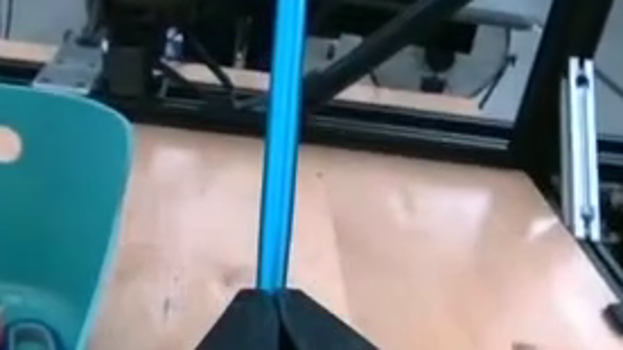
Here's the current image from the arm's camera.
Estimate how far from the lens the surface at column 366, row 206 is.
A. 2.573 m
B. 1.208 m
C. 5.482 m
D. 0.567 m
D
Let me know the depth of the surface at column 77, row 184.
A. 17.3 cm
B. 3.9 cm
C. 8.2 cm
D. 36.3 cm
D
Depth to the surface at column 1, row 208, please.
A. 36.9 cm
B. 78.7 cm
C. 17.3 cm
A
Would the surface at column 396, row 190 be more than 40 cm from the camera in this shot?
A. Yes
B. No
A
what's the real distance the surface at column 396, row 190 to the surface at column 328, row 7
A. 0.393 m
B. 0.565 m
A
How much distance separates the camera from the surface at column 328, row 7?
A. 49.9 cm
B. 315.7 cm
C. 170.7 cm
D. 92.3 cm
D
